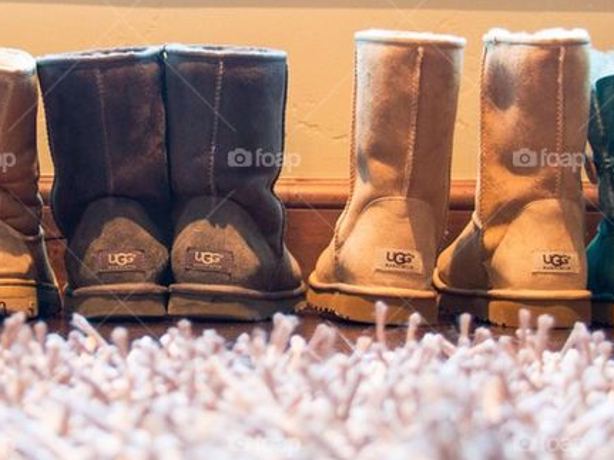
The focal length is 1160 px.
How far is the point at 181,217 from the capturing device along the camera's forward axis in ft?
4.06

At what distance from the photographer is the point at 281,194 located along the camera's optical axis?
1.48 meters

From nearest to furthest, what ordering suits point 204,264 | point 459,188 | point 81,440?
point 81,440, point 204,264, point 459,188

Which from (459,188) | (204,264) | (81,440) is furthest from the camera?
(459,188)

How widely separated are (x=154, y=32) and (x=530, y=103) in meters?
0.50

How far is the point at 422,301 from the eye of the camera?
1.23m

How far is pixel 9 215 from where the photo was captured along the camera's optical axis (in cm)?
125

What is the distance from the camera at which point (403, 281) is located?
122 cm

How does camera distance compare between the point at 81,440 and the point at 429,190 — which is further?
the point at 429,190

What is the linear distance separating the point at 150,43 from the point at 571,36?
54 centimetres

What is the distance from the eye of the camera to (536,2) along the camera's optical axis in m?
1.51

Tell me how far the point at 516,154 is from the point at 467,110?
262 millimetres

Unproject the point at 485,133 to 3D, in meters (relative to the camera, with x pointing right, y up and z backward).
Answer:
(0.20, 0.11, -1.30)

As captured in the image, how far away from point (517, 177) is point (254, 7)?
43cm

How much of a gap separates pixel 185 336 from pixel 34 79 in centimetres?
55

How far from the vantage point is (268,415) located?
1.90ft

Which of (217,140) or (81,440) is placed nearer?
(81,440)

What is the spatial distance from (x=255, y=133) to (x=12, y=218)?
0.28 meters

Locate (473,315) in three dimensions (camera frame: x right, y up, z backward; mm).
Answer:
(181, -93, -1288)

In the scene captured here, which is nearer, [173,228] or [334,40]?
[173,228]

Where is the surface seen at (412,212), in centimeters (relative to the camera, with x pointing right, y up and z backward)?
(11, 2, -126)

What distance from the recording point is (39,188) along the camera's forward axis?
139 centimetres

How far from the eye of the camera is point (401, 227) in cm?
124
